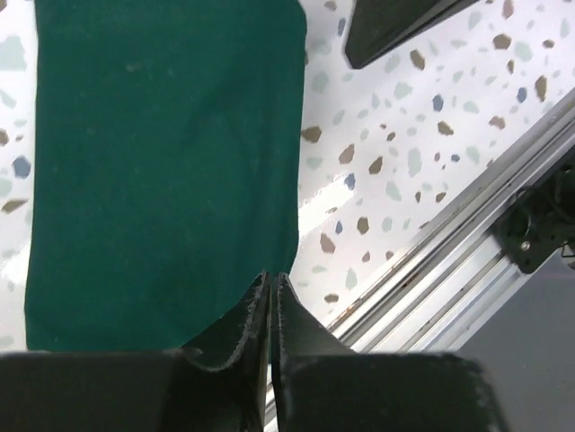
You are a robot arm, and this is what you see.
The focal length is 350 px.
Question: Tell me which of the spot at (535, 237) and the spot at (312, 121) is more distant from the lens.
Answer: spot at (535, 237)

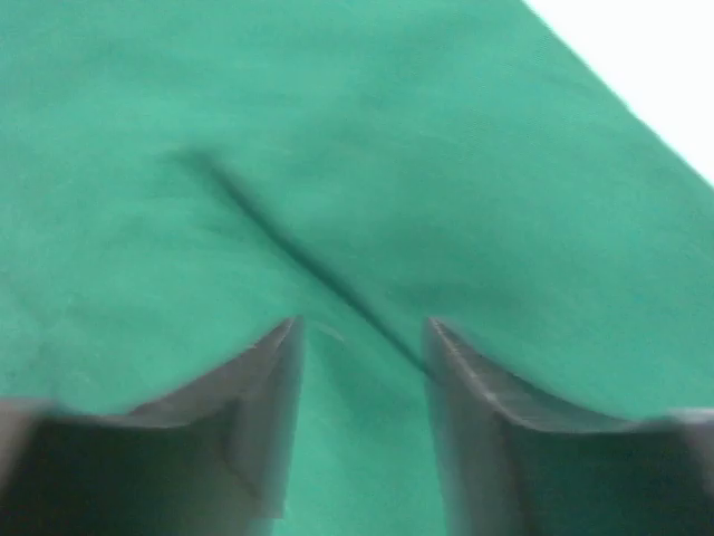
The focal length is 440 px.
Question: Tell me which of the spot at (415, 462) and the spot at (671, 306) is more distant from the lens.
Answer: spot at (415, 462)

